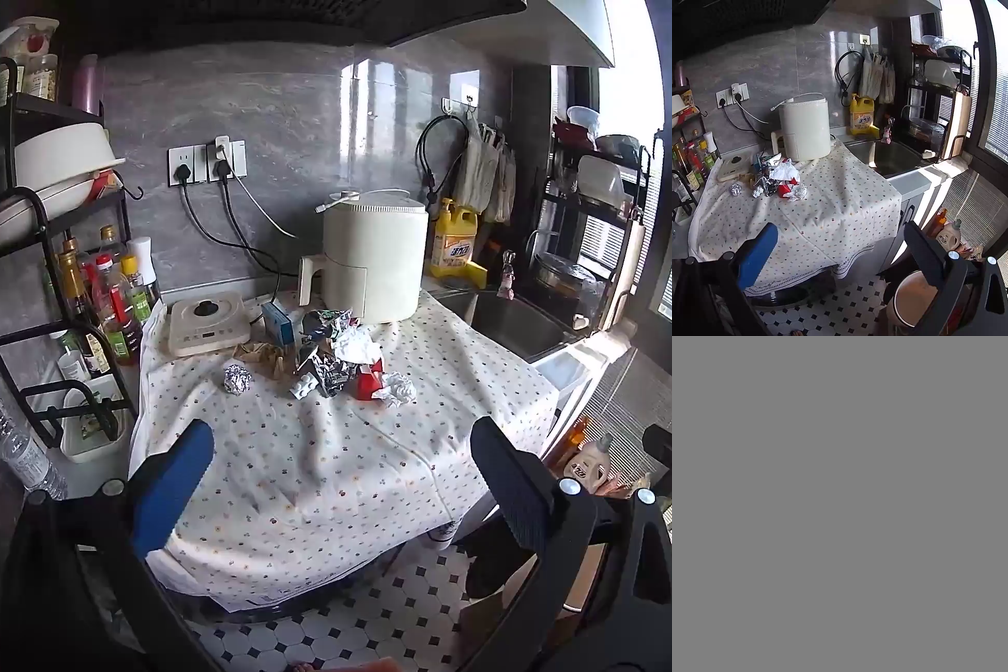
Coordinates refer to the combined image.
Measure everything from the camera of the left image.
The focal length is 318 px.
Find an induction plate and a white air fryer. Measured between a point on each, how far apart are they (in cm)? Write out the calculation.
Induction plate: pixel (206, 323), depth ≈ 61.8 cm
White air fryer: pixel (374, 262), depth ≈ 59.4 cm
Gap across the image ≈ 36.1 cm
Depth gap = 61.8 − 59.4 = 2.4 cm
Straight-line distance = √(gap across the image² + depth gap²) = √(36.1² + 2.4²) = 36.2 cm
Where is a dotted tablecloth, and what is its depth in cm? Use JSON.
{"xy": [320, 465], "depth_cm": 37.2}
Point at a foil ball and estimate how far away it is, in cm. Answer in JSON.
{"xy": [237, 380], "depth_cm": 47.5}
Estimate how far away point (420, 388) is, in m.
0.510
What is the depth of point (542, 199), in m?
0.781
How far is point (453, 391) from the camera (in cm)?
50.3
